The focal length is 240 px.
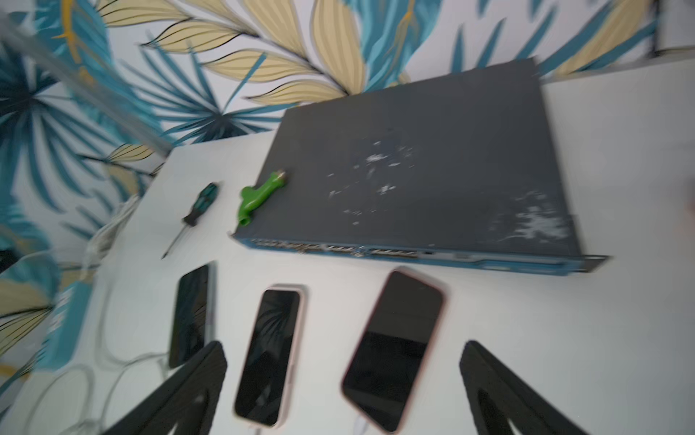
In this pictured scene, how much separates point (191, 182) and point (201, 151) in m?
0.107

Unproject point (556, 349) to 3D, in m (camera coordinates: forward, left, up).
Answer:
(0.235, -0.207, -0.122)

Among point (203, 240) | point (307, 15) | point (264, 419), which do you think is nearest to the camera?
point (264, 419)

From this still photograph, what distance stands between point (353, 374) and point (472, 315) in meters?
0.148

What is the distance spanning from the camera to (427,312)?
0.282 meters

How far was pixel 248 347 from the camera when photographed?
1.116 feet

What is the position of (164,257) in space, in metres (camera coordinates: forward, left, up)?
(0.514, 0.374, -0.085)

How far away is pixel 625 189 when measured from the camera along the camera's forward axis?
275mm

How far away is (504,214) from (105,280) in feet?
2.557

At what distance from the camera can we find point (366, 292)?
0.327 meters

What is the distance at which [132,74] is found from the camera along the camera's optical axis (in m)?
0.567

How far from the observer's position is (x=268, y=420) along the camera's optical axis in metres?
0.287

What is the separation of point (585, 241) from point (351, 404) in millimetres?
306

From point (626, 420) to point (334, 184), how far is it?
1.190ft

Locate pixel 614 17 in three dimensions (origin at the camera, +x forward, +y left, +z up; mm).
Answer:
(323, -363, 242)

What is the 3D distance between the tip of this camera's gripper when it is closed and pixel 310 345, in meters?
0.254

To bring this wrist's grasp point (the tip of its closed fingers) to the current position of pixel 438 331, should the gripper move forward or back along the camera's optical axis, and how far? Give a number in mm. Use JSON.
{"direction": "forward", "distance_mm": 181}

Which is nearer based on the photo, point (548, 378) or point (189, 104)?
point (548, 378)

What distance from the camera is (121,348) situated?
1.434ft

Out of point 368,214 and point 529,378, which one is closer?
point 529,378

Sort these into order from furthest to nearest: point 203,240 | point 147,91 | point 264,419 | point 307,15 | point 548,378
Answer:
point 147,91, point 203,240, point 307,15, point 264,419, point 548,378

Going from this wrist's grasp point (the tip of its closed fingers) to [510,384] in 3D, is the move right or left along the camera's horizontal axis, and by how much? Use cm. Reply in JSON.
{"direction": "right", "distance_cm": 4.9}

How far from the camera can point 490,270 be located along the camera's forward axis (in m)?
0.285

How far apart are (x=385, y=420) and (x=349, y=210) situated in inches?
8.86

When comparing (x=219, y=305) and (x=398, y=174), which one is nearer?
(x=398, y=174)

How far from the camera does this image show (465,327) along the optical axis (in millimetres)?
270

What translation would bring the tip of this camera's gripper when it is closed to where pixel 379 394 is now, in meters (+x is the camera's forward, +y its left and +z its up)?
(0.167, -0.040, -0.130)
